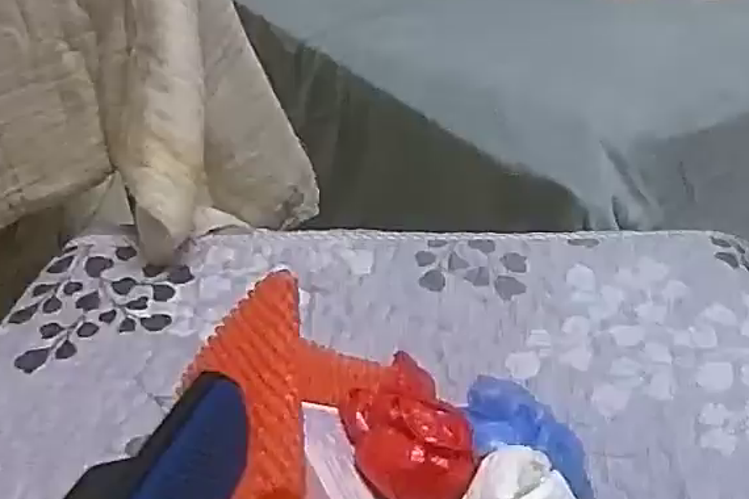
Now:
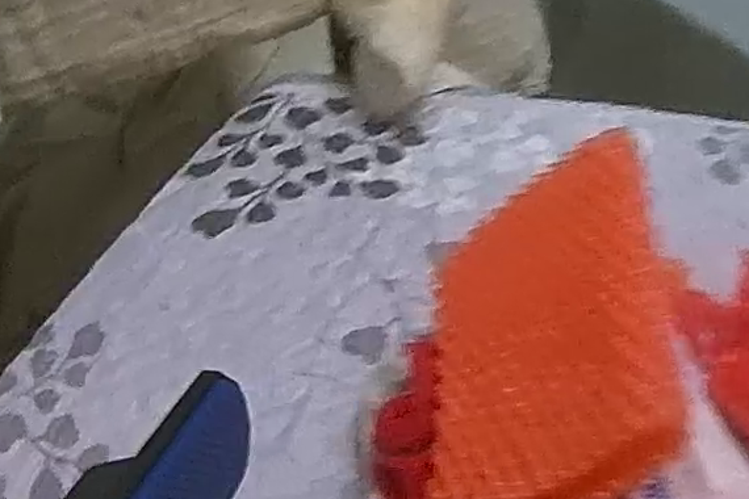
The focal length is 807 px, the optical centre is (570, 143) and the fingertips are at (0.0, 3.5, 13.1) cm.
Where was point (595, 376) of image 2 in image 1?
[249, 457]
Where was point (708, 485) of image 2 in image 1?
out of view
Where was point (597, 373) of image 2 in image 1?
[251, 455]
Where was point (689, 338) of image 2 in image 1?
[346, 423]
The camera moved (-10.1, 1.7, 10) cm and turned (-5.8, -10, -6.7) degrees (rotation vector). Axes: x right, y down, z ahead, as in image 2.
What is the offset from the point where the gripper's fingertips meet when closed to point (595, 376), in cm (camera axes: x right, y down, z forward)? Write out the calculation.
Match in image 1: (249, 457)
Lens distortion: too large to triangulate
Depth by eye ≈ 23.7 cm
Right of the camera ≈ 0.7 cm
Down from the camera ≈ 7.0 cm
From the fingertips = (right, down, depth) - fingertips = (0.7, 7.0, 23.7) - (0.0, 3.5, 13.1) = (0.7, 3.5, 10.6) cm
Between the fingers? no
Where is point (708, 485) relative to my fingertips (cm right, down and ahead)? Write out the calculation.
Match in image 1: out of view, so can't triangulate
Depth by eye ≈ 23.3 cm
Right of the camera ≈ 4.3 cm
Down from the camera ≈ 10.7 cm
From the fingertips = (right, down, depth) - fingertips = (4.3, 10.7, 23.3) - (0.0, 3.5, 13.1) = (4.3, 7.2, 10.2) cm
Between the fingers? no
